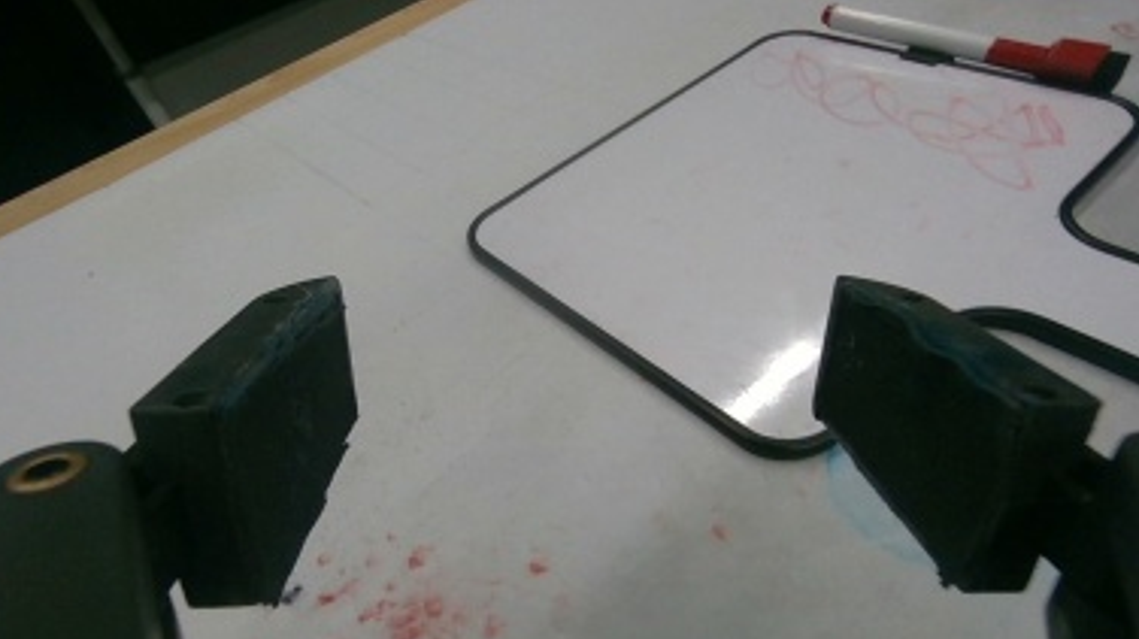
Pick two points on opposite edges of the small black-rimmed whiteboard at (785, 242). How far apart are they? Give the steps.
Real size ≈ 18.8 cm
Edges: (530, 293), (1092, 183)
Apparent size = sqrt((1092 - 530)^2 + (293 - 183)^2) = 573 px
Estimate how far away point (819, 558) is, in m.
0.153
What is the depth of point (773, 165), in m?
0.251
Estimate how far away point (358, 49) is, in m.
0.464
